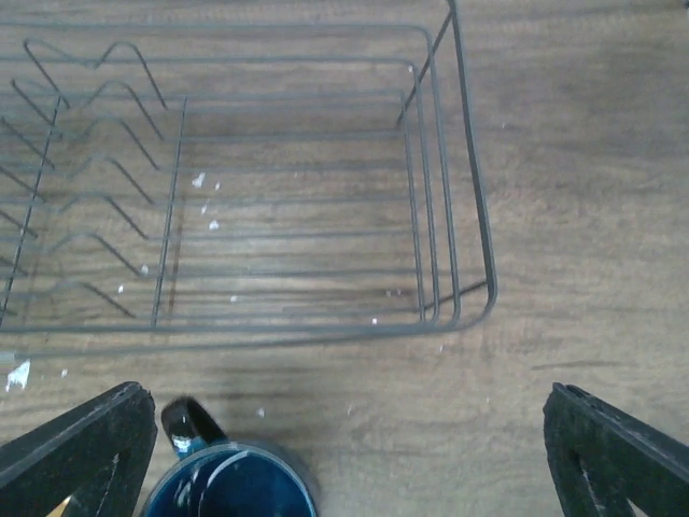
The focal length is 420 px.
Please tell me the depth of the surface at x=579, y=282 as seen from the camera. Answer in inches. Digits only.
13.2
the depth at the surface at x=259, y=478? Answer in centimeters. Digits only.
27.4
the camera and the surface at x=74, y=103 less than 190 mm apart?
no
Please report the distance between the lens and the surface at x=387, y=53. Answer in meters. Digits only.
0.412
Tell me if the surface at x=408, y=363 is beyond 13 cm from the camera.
yes
